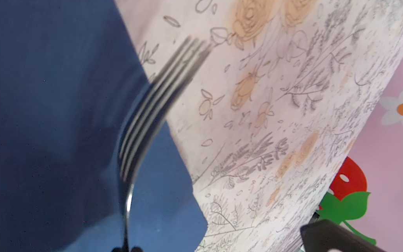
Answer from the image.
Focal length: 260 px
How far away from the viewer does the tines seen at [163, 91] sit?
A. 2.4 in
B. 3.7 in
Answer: B. 3.7 in
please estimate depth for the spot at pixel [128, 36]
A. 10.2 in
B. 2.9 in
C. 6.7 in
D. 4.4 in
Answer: B. 2.9 in
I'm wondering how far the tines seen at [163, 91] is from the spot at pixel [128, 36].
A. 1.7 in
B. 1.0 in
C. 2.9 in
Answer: B. 1.0 in
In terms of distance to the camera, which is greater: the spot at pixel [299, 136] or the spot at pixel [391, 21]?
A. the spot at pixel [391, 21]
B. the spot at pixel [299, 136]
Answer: A. the spot at pixel [391, 21]
